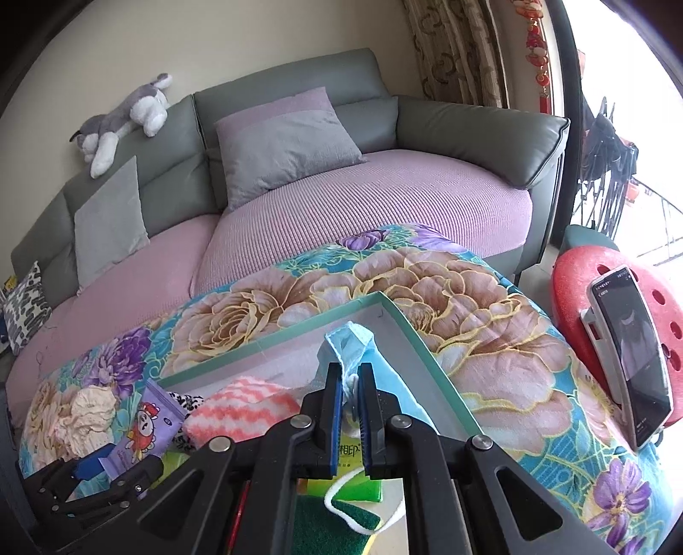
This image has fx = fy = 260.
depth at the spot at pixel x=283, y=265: 37.7 centimeters
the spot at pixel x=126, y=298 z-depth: 44.3 centimeters
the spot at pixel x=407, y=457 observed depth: 6.5 centimeters
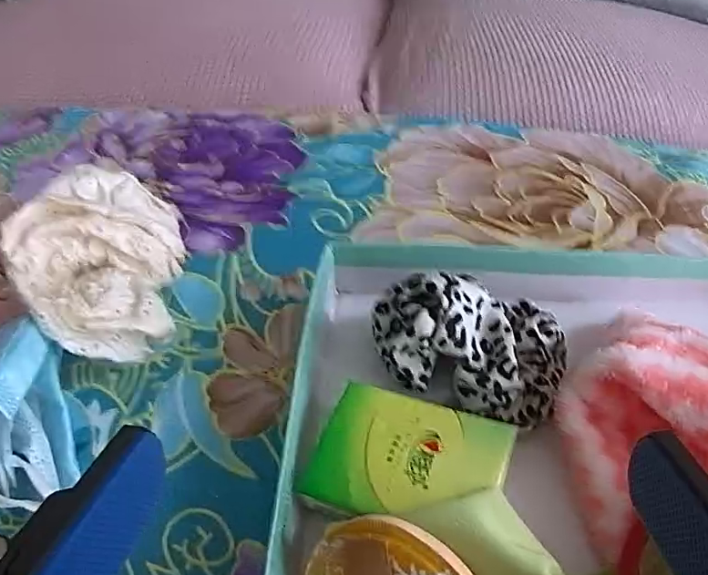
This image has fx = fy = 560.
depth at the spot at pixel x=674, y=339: 17.6 centimeters
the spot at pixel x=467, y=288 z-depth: 20.1 centimeters
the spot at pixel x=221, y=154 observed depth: 35.1 centimeters
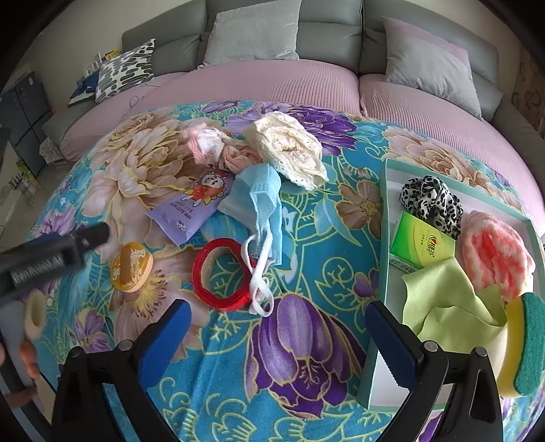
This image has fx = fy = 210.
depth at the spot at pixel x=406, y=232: 15.1 centimeters
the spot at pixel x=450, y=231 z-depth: 15.3 centimeters
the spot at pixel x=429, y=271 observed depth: 12.5 centimeters
